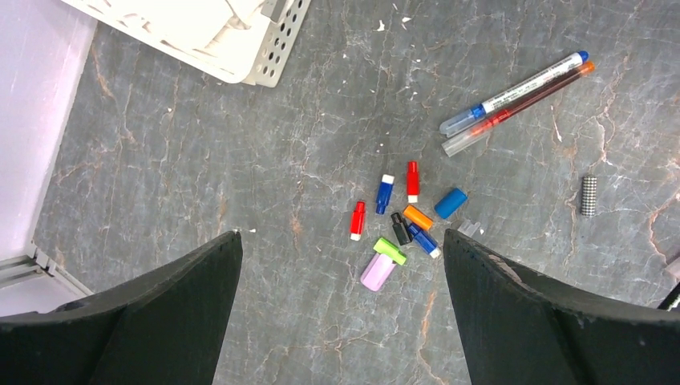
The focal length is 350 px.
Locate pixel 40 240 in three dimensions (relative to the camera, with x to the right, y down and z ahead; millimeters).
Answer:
(-467, 71, 526)

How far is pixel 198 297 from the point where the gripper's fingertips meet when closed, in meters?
0.063

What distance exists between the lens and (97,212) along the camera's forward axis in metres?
0.487

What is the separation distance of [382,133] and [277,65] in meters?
0.132

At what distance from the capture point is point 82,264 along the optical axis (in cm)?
50.7

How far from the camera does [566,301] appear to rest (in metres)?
0.074

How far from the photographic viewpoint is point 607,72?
0.976 feet

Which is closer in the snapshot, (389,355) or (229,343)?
(389,355)

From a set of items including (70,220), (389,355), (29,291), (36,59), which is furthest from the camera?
(29,291)

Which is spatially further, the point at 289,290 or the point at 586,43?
the point at 289,290

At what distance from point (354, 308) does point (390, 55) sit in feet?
0.899

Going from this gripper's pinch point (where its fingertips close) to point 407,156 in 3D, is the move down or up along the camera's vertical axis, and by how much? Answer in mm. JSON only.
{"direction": "up", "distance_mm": 56}

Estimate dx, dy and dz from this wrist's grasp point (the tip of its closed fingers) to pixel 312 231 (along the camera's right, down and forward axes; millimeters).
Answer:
(-36, 24, 245)

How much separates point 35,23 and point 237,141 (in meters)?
0.293

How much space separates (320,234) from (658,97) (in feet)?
1.098

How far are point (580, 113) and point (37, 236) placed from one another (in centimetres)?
73.1

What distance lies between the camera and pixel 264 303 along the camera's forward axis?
424 millimetres

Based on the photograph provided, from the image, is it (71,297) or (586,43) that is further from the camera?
(71,297)

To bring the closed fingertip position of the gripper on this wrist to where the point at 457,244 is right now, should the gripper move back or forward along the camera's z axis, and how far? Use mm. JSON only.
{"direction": "back", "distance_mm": 21}

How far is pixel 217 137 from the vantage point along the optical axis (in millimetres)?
416

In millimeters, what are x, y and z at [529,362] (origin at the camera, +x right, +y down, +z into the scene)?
(42, 39, 79)

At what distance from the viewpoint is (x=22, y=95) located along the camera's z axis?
0.448 meters

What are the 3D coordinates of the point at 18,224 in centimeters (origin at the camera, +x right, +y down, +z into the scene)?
(-50.7, 4.9, 53.3)

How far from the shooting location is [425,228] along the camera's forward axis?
0.351 meters

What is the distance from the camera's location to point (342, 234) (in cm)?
38.4

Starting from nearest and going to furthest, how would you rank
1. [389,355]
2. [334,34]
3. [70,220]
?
[334,34] < [389,355] < [70,220]

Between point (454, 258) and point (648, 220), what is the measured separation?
0.281 metres
